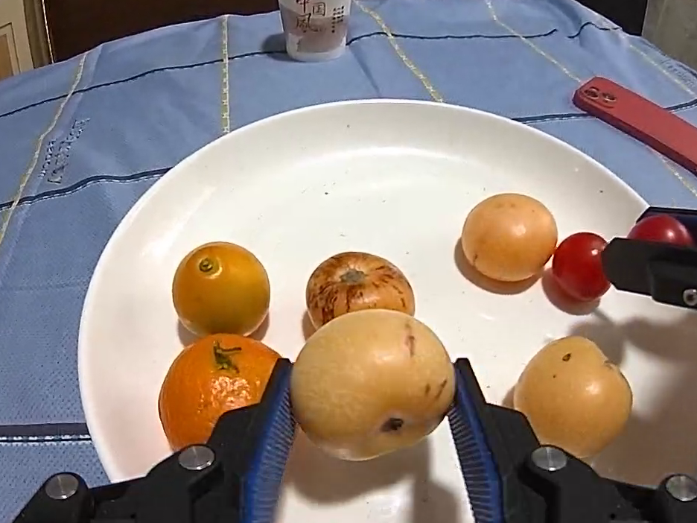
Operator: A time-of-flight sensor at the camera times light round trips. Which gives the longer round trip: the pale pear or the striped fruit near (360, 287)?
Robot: the striped fruit
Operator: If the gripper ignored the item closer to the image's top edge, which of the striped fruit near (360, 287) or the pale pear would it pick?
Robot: the pale pear
